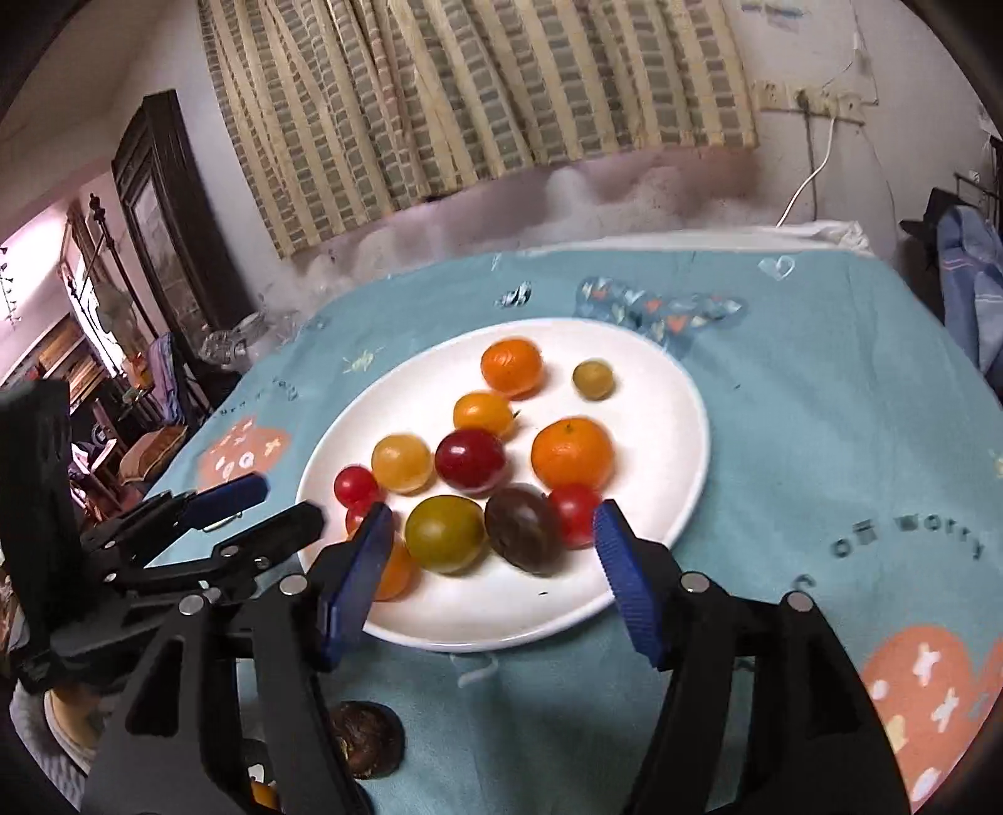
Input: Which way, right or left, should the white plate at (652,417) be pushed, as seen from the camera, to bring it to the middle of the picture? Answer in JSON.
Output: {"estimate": "left"}
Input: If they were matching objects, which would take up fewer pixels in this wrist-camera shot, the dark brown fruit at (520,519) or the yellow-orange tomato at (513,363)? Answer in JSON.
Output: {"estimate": "the yellow-orange tomato"}
